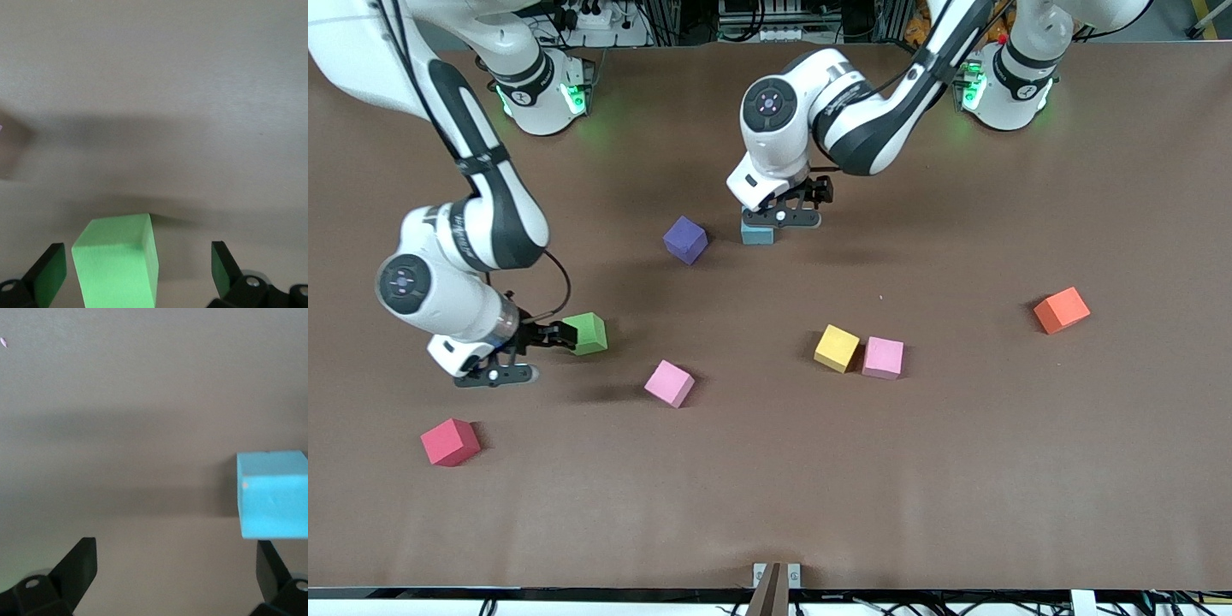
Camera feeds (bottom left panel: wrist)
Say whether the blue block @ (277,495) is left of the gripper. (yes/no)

no

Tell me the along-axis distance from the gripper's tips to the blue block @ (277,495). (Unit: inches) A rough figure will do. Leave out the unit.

2

